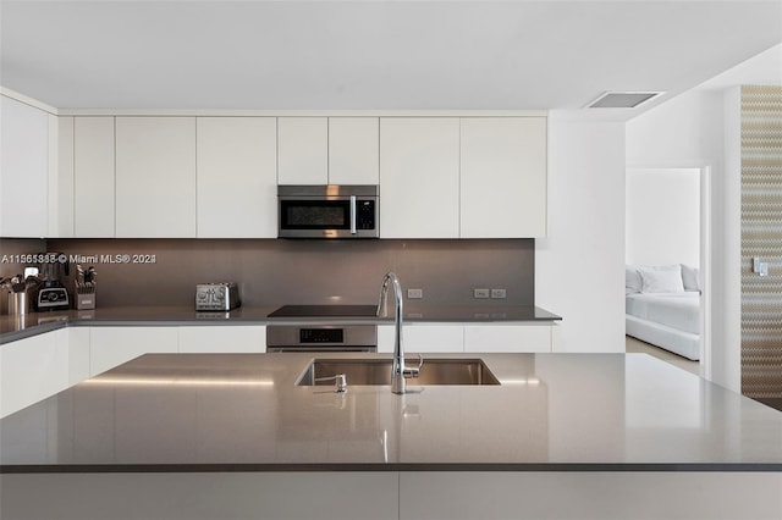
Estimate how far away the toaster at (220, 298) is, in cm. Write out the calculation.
Edge pixels: (195, 297), (240, 297)
Actual size ≈ 31.0 cm
Size in pixels = 240 − 195 = 45 px
Focal length ≈ 580 px
Distance = focal length × actual size / size in pixels = 580 × 31.0 / 45 = 399.6 cm
